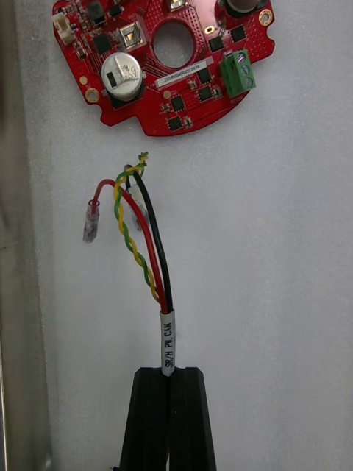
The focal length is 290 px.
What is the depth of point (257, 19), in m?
0.126
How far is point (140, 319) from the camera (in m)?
0.155
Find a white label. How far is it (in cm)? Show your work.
Position in the image: (182, 74)
Endpoints: (156, 85), (206, 63)
Size in pixels = sqrt((206 - 156)**2 + (85 - 63)**2) = 55 px
True size ~ 2.4 cm
Depth = focal length * true size / size in pixels = 290 * 2.4 / 55 = 12.7 cm
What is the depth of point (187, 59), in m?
0.130
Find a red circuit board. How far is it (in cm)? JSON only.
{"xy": [154, 110], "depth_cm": 13.3}
